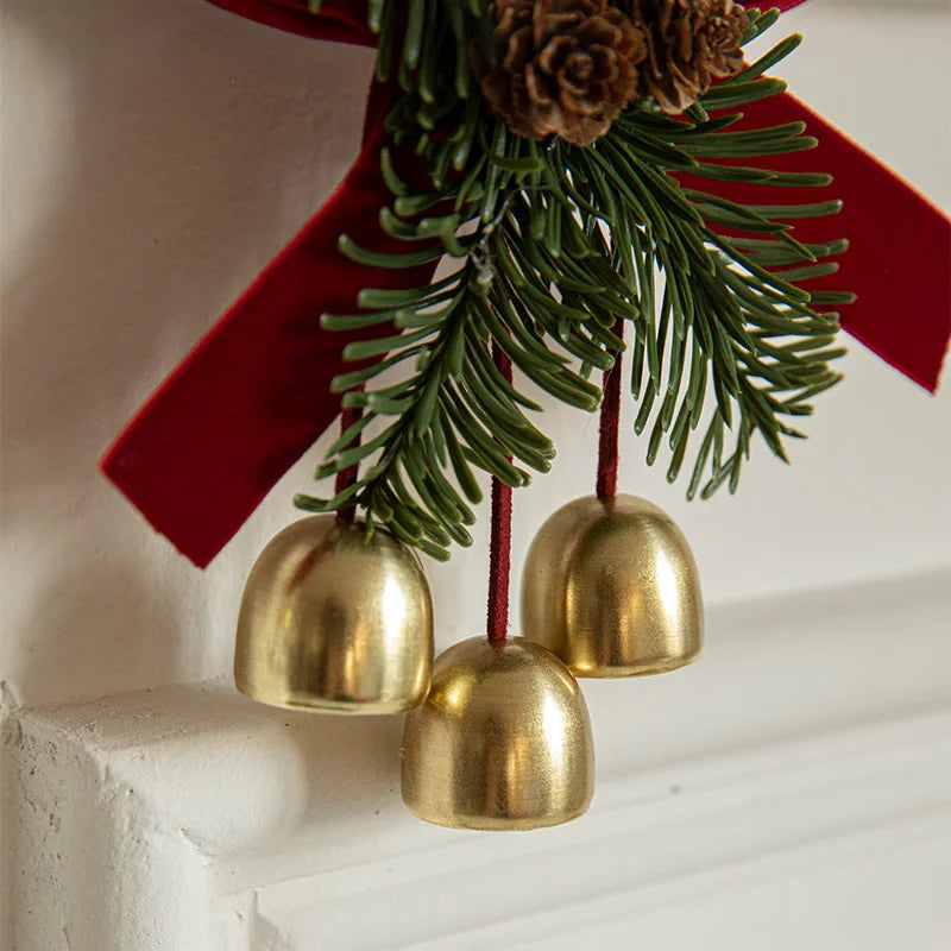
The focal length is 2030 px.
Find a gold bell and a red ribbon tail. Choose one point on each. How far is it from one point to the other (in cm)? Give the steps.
Gold bell: pixel (334, 622), depth: about 38.0 cm
Red ribbon tail: pixel (258, 376), depth: about 38.5 cm
Offset across the image: about 4.9 cm
Depth offset = 38.5 - 38.0 = 0.5 cm
Distance = sqrt(offset across the image^2 + depth offset^2) = sqrt(4.9^2 + 0.5^2) = 4.9 cm
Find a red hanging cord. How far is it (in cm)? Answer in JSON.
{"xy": [501, 540], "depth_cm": 41.6}
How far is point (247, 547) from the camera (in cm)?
43.0
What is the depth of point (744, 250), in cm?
40.9
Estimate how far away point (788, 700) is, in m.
0.514
